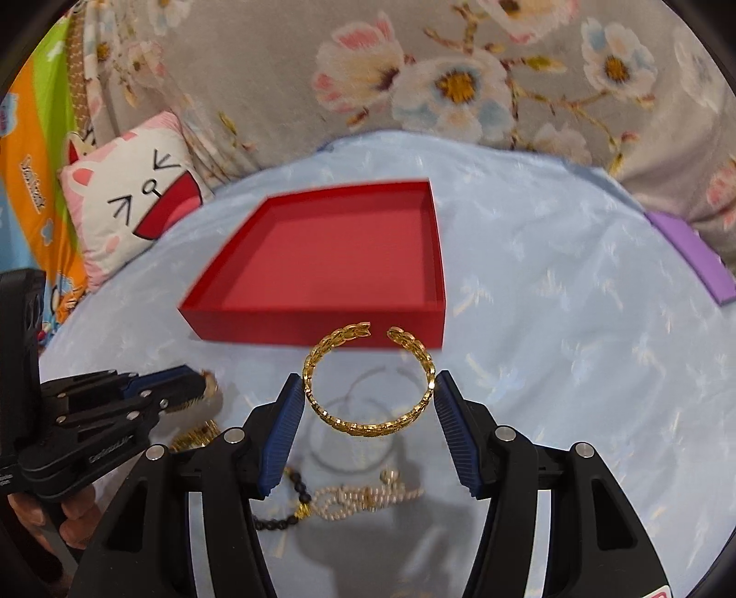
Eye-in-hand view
[request] Determine whether point (400, 108) or the red tray at (313, 329) is closer to the camera.
[reply] the red tray at (313, 329)
[request] From this vantage point, how far off is point (141, 313)?
[reply] 12.6 inches
[request] i need the depth for point (418, 371)
[reply] 8.3 inches
[request] Give the depth of point (498, 298) relative to the camera.
[reply] 9.9 inches
[request] Point (472, 441) — depth?
[reply] 2.9 inches
